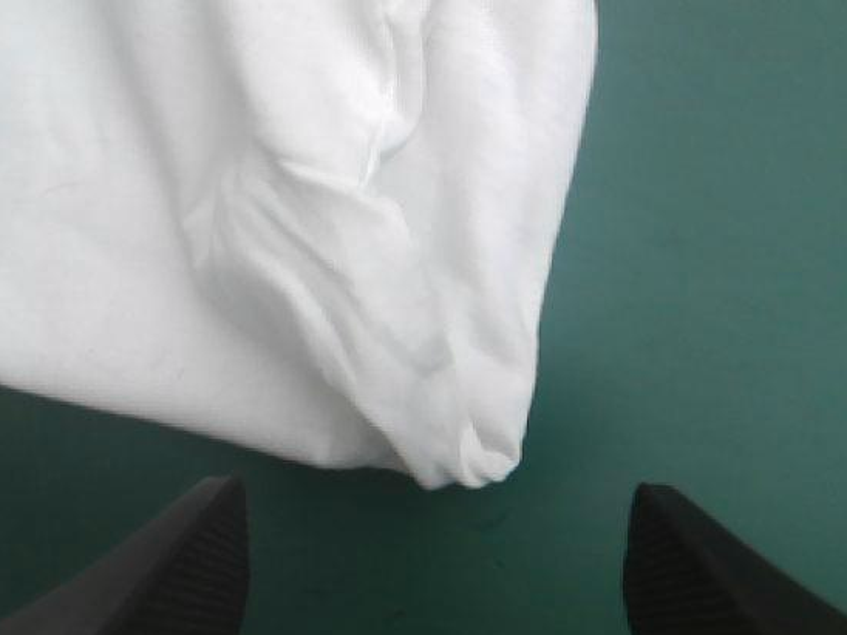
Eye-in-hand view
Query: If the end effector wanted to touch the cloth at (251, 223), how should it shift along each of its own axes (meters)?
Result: left: 0.04, up: 0.04, forward: 0.06
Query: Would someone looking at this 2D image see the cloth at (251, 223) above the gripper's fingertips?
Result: yes
